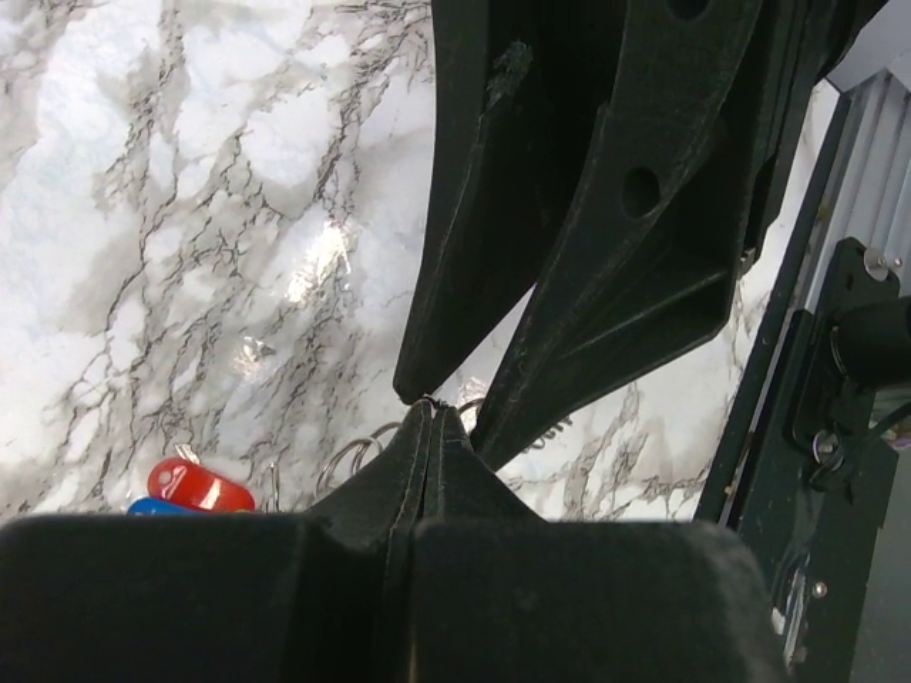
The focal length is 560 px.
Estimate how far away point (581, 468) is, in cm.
33.4
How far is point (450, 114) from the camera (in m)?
0.137
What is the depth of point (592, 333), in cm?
13.5
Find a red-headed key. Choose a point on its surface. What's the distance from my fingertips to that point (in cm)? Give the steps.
Where the fingertips would meet: pixel (435, 418), depth: about 14.9 cm
Red-headed key: pixel (181, 483), depth: about 24.6 cm
Ahead = object depth - fingertip depth = 24.6 - 14.9 = 9.7 cm
Right of the fingertips: about -11.7 cm
Down from the fingertips: about 4.1 cm
Distance = sqrt(ahead^2 + right^2 + down^2) = sqrt(9.7^2 + (-11.7)^2 + 4.1^2) = 15.7 cm
